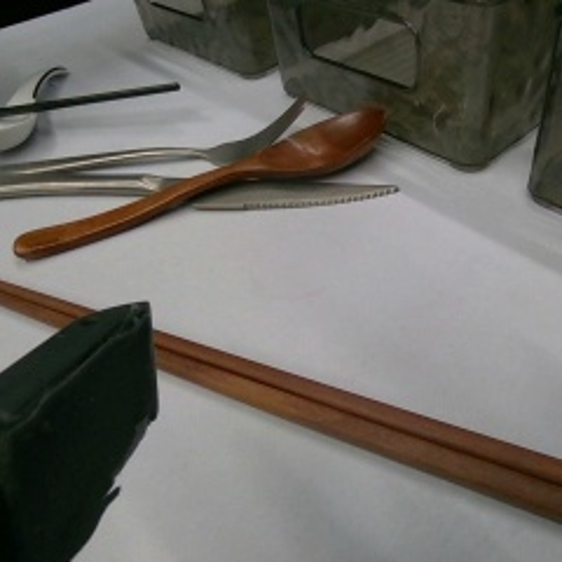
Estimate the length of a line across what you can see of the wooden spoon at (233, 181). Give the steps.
Physical size ≈ 17.6 cm
Edge pixels: (28, 259), (383, 125)
Apparent size = √((383 − 28)² + (259 − 125)²) = 379 px
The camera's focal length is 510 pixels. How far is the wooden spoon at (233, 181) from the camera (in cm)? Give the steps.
Distance from the camera = focal length × physical size ÷ apparent size = 510 × 17.6 ÷ 379 = 23.7 cm
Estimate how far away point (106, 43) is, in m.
0.42
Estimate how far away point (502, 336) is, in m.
0.17
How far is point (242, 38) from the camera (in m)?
0.32
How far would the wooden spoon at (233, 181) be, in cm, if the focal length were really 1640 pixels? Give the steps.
Distance from the camera = focal length × physical size ÷ apparent size = 1640 × 17.6 ÷ 379 = 76.2 cm
